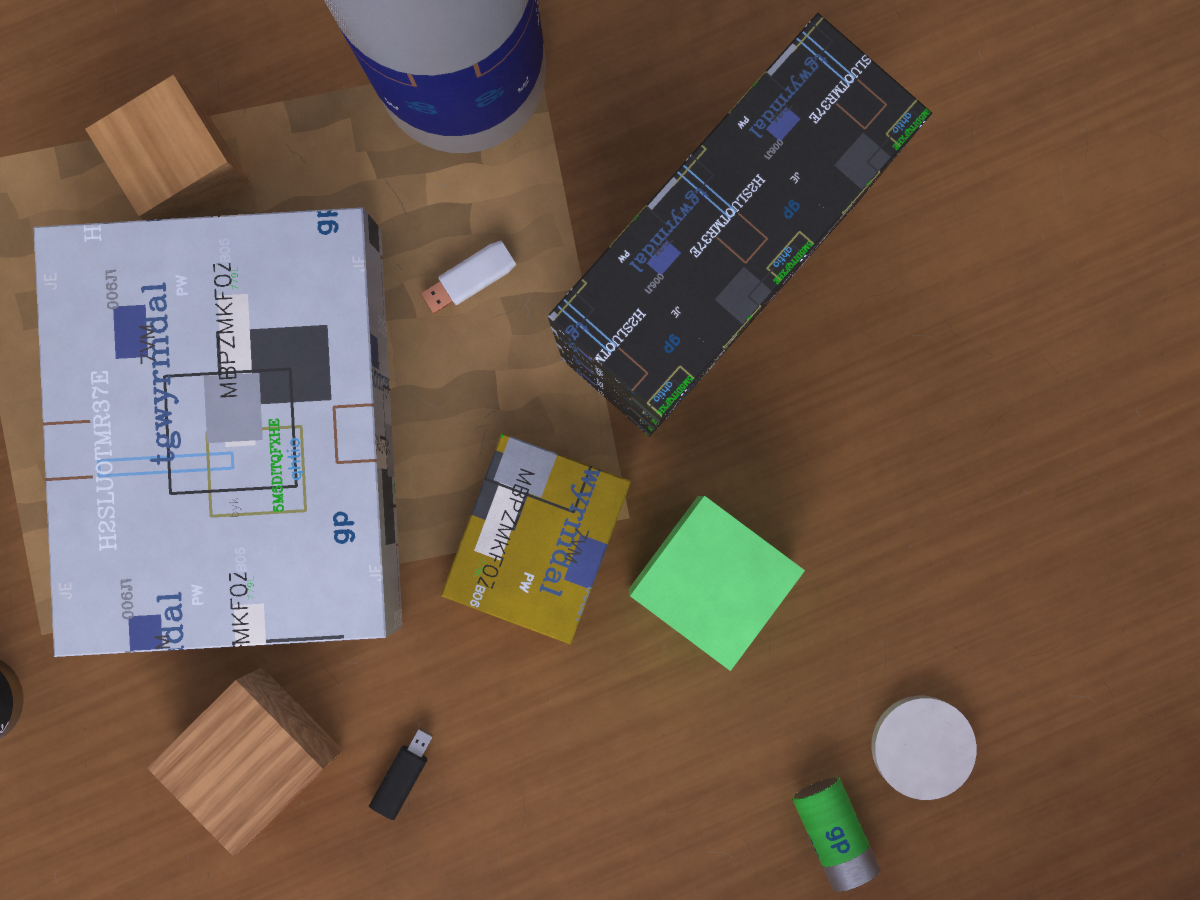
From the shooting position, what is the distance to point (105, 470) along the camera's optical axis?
777 millimetres

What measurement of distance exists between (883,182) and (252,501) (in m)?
0.355

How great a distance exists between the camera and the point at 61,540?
77.6 cm

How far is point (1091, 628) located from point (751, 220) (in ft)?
1.072

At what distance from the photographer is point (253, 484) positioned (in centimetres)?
77.6

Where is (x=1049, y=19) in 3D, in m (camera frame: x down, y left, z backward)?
(-0.221, -0.231, -0.845)

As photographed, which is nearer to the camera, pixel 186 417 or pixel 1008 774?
pixel 186 417

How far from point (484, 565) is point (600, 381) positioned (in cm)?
12.3

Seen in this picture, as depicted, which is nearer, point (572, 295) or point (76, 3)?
point (572, 295)

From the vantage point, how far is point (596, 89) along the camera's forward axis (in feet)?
2.774

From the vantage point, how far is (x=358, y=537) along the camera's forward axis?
77.5cm

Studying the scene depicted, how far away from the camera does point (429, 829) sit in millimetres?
834

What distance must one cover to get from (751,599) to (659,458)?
0.099m

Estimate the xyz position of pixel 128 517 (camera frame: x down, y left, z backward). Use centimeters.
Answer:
(3.2, 22.2, -77.6)

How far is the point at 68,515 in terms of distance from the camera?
2.546 ft

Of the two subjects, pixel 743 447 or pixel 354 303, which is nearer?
pixel 354 303

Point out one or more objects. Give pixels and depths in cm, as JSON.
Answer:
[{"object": "cube", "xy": [715, 581], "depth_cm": 77.8}, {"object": "plug", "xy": [401, 776], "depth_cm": 82.2}]

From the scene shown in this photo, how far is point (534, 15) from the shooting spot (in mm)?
726
